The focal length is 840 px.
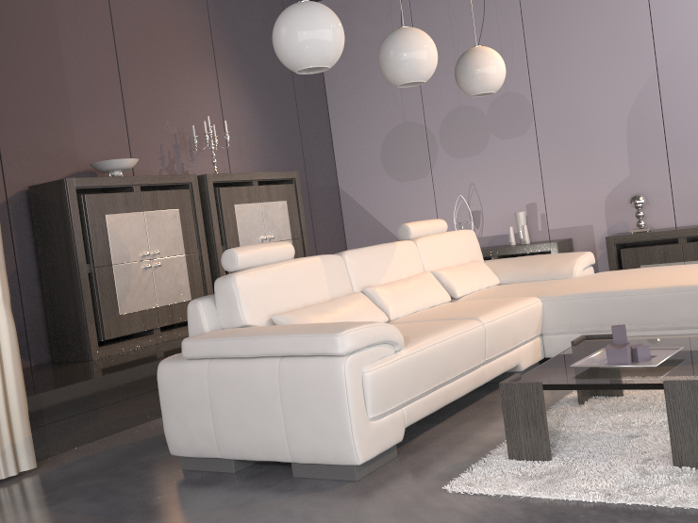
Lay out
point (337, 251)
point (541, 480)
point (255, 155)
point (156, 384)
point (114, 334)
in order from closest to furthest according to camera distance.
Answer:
point (541, 480) < point (156, 384) < point (114, 334) < point (255, 155) < point (337, 251)

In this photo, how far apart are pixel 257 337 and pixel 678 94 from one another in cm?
440

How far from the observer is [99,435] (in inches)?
165

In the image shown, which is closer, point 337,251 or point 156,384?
point 156,384

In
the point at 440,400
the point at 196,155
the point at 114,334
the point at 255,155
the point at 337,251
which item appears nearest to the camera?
the point at 440,400

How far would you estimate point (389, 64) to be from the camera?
4.15 meters

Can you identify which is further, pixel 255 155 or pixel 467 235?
pixel 255 155

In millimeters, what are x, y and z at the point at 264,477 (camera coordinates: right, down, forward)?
(-313, 802, 3126)

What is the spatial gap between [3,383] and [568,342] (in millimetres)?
2697

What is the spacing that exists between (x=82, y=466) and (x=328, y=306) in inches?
50.0

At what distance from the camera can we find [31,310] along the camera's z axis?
5.08 metres

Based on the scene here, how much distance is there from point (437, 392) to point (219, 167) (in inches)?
145

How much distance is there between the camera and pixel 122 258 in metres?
5.15

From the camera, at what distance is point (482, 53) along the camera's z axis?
4862 millimetres

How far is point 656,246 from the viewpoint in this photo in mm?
5916

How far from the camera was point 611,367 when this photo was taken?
2.90m

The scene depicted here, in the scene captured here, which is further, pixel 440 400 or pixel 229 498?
pixel 440 400

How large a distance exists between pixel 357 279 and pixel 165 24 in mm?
3098

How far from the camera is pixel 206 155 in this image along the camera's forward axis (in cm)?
644

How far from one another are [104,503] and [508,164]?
15.6 feet

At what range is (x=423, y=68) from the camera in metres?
4.14

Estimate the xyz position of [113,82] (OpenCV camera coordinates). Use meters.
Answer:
(-1.61, -1.23, 5.75)

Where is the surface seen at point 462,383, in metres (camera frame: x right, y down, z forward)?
(0.49, 0.52, 3.57)
